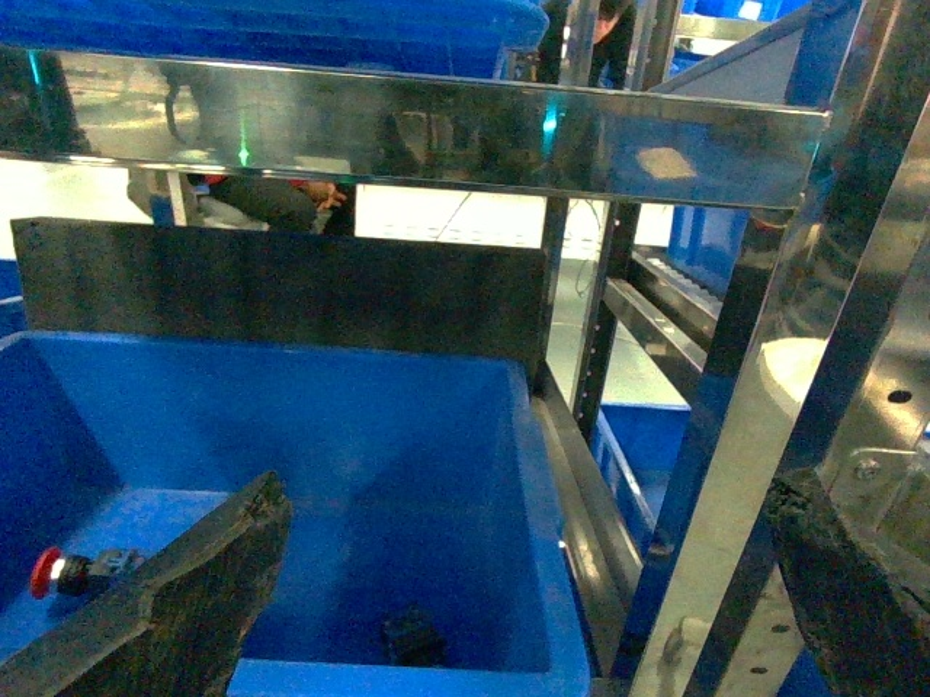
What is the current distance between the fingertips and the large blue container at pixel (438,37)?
0.205 metres.
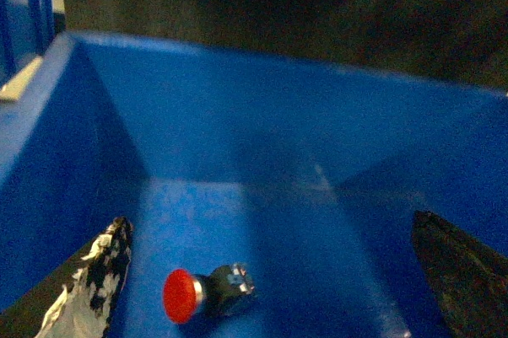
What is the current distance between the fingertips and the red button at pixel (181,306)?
0.193 metres.
